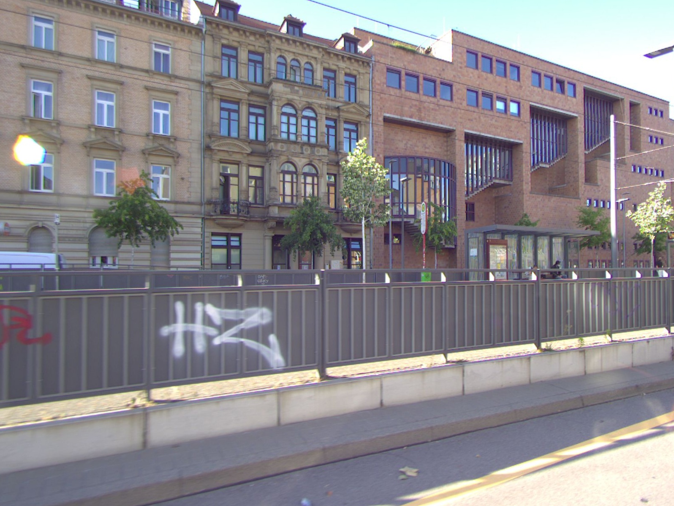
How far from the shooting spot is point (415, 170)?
32502mm

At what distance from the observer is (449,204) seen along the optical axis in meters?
34.7

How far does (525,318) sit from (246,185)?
2515cm

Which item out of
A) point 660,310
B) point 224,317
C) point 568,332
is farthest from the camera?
point 660,310

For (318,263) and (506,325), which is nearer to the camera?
(506,325)

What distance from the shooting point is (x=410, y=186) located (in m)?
38.4

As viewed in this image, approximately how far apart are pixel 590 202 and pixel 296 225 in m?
34.5

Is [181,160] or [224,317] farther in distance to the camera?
[181,160]

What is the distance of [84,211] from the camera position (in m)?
23.8

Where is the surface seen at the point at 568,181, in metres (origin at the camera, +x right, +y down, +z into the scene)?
(24.89, -7.44, 44.06)

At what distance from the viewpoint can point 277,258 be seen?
3174 cm

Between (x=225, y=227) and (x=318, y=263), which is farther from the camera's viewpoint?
(x=318, y=263)

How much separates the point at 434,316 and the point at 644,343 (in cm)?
360

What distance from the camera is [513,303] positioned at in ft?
15.9

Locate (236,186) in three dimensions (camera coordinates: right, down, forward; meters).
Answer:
(-7.16, -4.54, 29.86)

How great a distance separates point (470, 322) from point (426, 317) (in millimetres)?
576

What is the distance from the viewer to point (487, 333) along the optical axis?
468 cm

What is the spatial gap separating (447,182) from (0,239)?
29.7m

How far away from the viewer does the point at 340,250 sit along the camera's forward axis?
3073cm

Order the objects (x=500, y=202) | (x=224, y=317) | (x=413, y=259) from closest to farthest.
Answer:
(x=224, y=317)
(x=413, y=259)
(x=500, y=202)

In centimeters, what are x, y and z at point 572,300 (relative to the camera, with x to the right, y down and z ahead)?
(306, 59, 531)

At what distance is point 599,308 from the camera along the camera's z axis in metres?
5.59

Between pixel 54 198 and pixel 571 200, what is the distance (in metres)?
44.6
